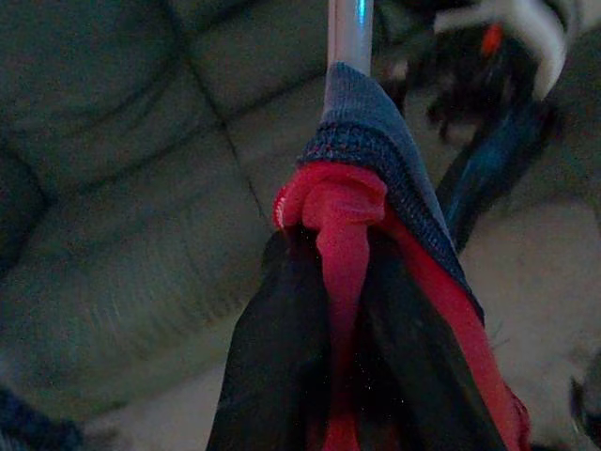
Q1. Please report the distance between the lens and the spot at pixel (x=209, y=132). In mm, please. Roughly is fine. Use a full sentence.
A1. From the viewpoint of this photo, the spot at pixel (x=209, y=132) is 897 millimeters away.

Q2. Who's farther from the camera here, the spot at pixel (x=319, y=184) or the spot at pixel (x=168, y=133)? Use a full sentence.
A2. Seen from the camera, of the spot at pixel (x=319, y=184) and the spot at pixel (x=168, y=133) the further one is the spot at pixel (x=168, y=133).

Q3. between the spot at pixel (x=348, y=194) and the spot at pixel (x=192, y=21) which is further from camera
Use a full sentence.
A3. Of the spot at pixel (x=348, y=194) and the spot at pixel (x=192, y=21), the more remote from the camera is the spot at pixel (x=192, y=21).

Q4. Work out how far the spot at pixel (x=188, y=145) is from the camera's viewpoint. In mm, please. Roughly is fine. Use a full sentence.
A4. The spot at pixel (x=188, y=145) has a depth from the camera of 871 millimeters.

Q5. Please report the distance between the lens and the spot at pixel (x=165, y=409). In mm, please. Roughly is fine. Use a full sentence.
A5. Seen from the camera, the spot at pixel (x=165, y=409) lies at a depth of 866 millimeters.

